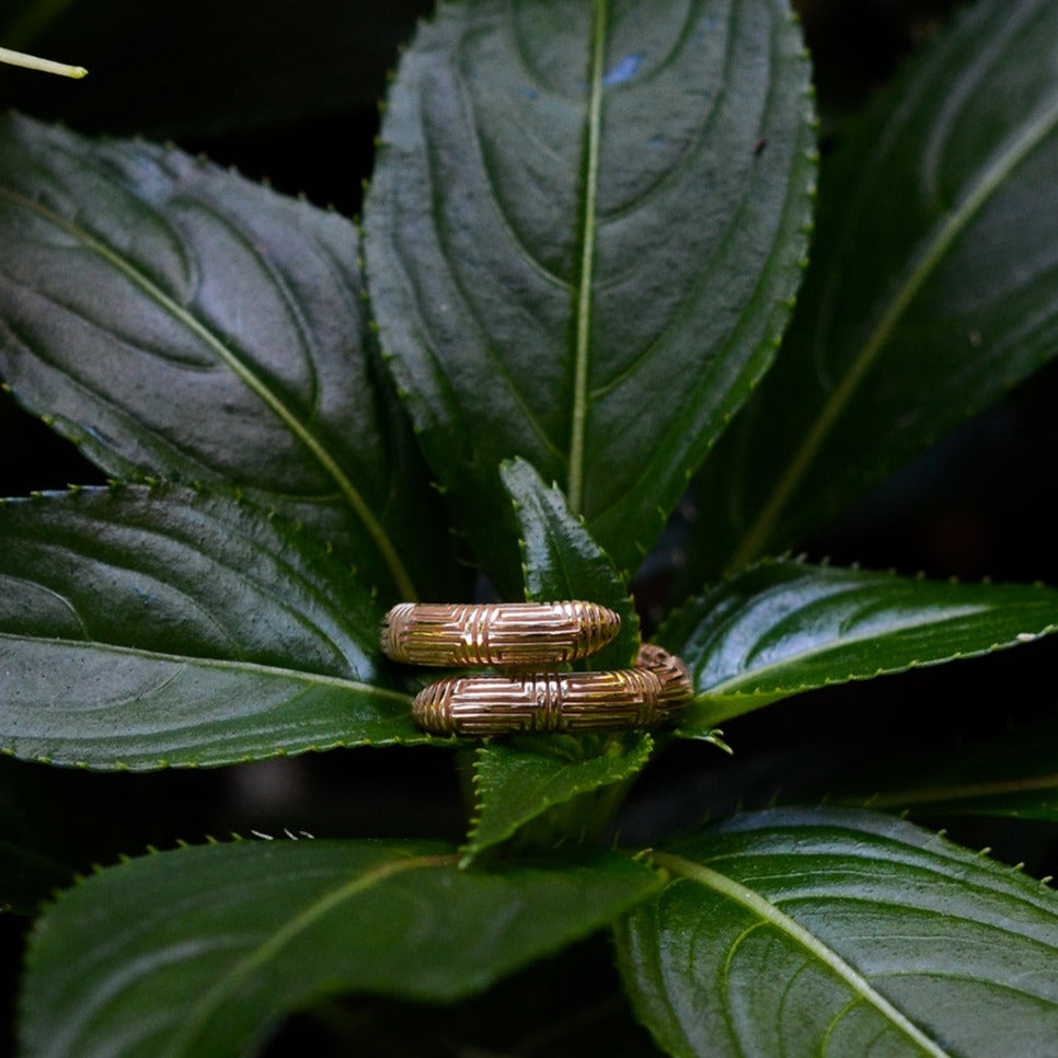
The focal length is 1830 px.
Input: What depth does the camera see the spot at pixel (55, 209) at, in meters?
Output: Roughly 0.160 meters.
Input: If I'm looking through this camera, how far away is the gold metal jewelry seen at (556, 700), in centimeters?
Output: Roughly 13.7 centimeters.
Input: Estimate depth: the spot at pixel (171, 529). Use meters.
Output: I'd estimate 0.142 meters.
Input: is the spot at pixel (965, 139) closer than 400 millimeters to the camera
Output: yes
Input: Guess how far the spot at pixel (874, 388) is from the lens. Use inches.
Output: Roughly 7.3 inches from the viewpoint.
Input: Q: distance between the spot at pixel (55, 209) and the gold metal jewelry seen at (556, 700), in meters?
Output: They're about 0.064 meters apart.
